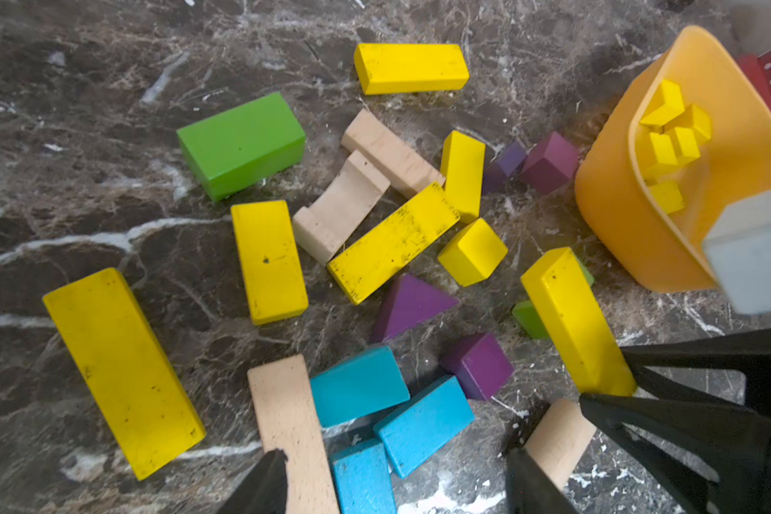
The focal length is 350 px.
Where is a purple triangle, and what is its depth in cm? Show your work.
Location: (415, 302)
Edges: (393, 281), (416, 325)
Size in the image = sqrt((416 - 393)**2 + (325 - 281)**2) = 50 px
Physical size ~ 2.8 cm
Depth = focal length * physical size / size in the image = 350 * 2.8 / 50 = 19.6 cm
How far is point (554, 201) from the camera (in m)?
0.31
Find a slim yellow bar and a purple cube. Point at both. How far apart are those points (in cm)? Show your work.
Slim yellow bar: pixel (141, 399), depth ~ 16.2 cm
Purple cube: pixel (477, 360), depth ~ 21.5 cm
Gap across the image ~ 16.8 cm
Depth gap = 21.5 - 16.2 = 5.3 cm
Straight-line distance = sqrt(gap across the image**2 + depth gap**2) = sqrt(16.8**2 + 5.3**2) = 17.6 cm
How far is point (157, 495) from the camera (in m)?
0.17
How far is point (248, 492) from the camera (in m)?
0.08
